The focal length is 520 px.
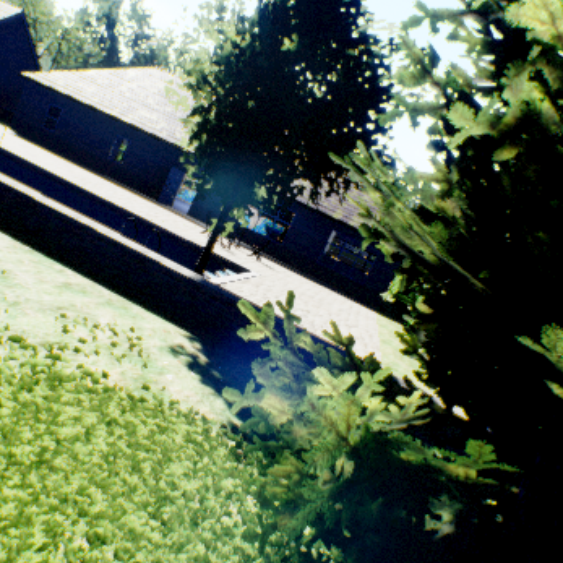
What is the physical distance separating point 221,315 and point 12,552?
20.9 ft

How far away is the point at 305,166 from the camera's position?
9962 mm

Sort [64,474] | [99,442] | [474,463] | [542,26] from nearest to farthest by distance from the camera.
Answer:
[474,463] < [542,26] < [64,474] < [99,442]

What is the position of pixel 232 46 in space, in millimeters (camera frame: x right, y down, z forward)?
(-934, -4421, 9615)

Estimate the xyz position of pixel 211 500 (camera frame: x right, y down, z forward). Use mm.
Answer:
(-605, 1859, 4423)

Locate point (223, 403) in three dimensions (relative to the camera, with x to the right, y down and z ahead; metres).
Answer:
(-0.77, 1.57, 6.71)

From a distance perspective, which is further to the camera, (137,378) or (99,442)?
(137,378)

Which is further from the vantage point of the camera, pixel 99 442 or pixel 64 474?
pixel 99 442

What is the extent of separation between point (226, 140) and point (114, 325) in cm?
415

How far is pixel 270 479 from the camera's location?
532 cm

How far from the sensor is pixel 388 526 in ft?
9.25

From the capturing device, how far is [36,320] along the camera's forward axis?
6.41 metres

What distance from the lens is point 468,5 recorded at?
387 cm

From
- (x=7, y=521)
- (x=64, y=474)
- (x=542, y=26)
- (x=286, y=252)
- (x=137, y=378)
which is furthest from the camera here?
(x=286, y=252)

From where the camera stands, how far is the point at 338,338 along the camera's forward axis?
3.54 metres

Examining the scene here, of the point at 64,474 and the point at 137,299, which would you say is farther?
the point at 137,299

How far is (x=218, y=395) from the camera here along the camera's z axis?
22.6ft

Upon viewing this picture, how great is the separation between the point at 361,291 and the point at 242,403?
25823 millimetres

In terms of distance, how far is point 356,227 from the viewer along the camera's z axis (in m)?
28.4

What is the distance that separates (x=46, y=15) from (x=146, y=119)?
5968 centimetres

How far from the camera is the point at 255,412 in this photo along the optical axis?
140 inches

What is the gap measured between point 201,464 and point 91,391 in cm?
140

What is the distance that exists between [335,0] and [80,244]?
6.45 metres
